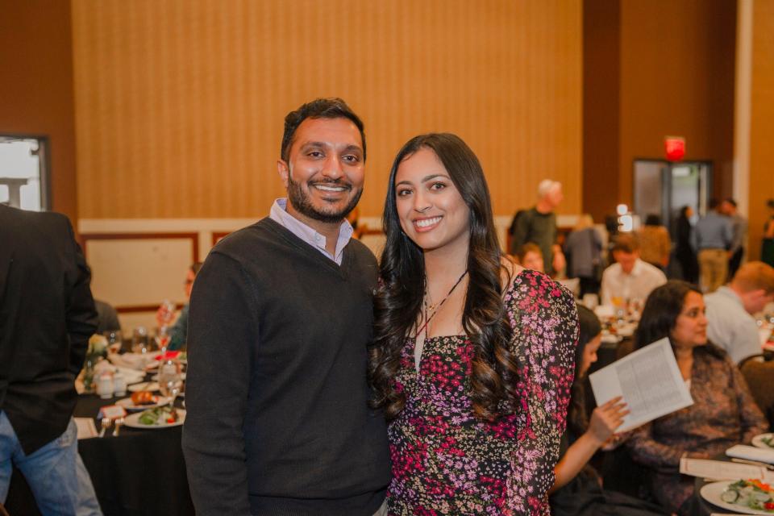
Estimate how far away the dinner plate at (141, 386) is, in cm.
359.4
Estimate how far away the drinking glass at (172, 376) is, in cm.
342.0
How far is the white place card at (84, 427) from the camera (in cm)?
284.8
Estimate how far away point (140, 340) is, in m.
4.46
